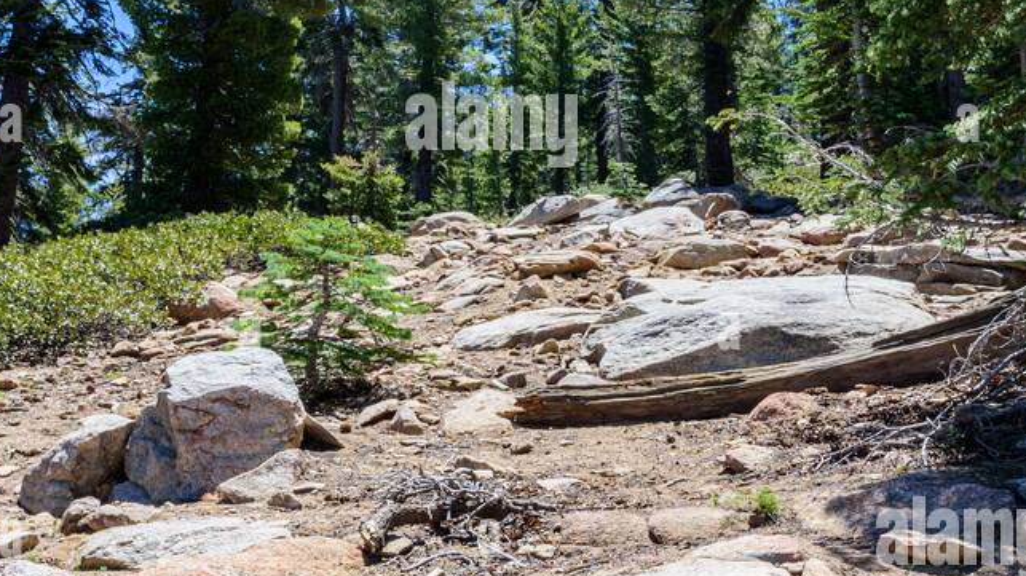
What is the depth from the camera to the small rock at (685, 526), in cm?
406.2
